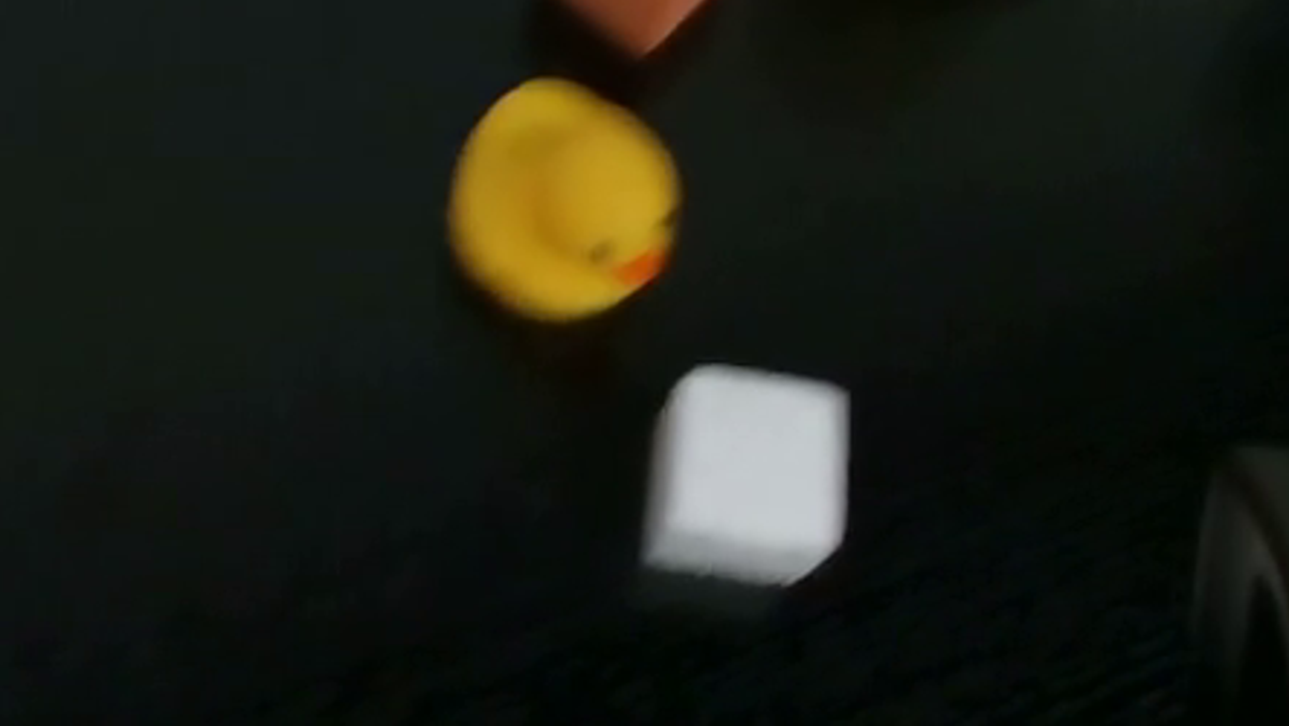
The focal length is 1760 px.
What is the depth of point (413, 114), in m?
0.454
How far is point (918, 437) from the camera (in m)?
0.436
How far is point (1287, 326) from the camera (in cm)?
47.7
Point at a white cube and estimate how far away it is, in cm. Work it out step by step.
Pixel: (744, 509)
Edge pixels: (738, 578), (763, 373)
Apparent size = sqrt((763 - 738)^2 + (578 - 373)^2) = 207 px
True size ≈ 4.6 cm
Depth = focal length * true size / apparent size = 1760 * 4.6 / 207 = 39.1 cm
